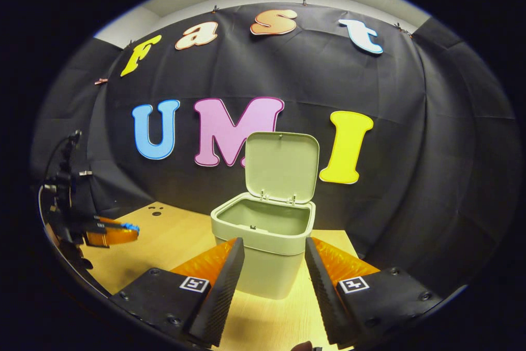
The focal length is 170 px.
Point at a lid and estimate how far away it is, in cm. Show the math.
Location: (280, 152)
Endpoints: (245, 164), (317, 169)
Size in the image = sqrt((317 - 245)^2 + (169 - 164)^2) = 72 px
True size: about 19.8 cm
Depth = focal length * true size / size in the image = 170 * 19.8 / 72 = 46.8 cm
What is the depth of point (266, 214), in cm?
48.7
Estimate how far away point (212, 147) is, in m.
0.62
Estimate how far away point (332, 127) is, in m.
0.54
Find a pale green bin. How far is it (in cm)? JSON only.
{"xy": [266, 215], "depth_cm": 48.9}
